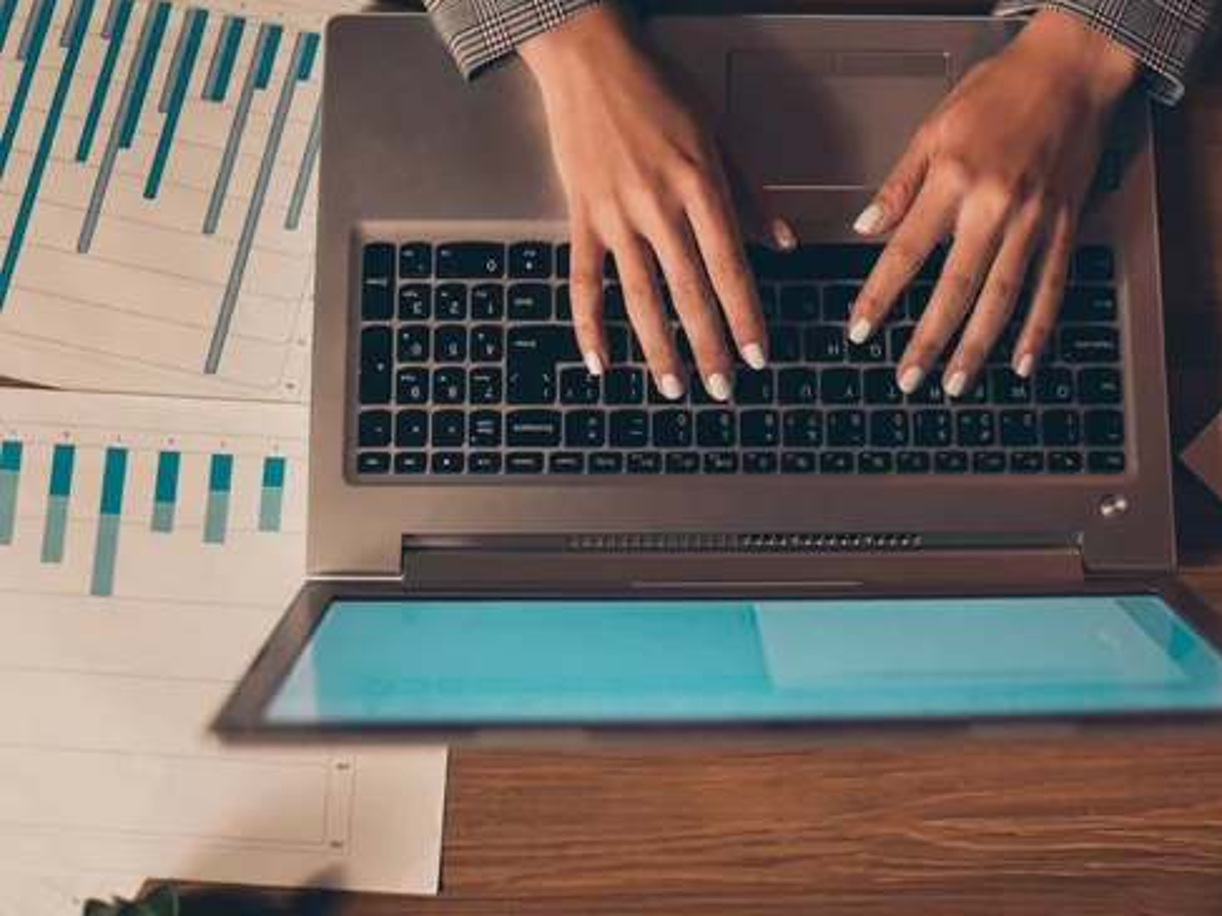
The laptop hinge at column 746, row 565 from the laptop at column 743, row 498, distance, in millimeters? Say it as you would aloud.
Twenty-nine millimetres.
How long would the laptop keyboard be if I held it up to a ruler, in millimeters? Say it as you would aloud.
Three hundred twenty-four millimetres.
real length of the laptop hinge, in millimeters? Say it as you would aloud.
Two hundred eighty-five millimetres.
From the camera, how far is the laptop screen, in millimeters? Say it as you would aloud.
Six hundred sixty-four millimetres.
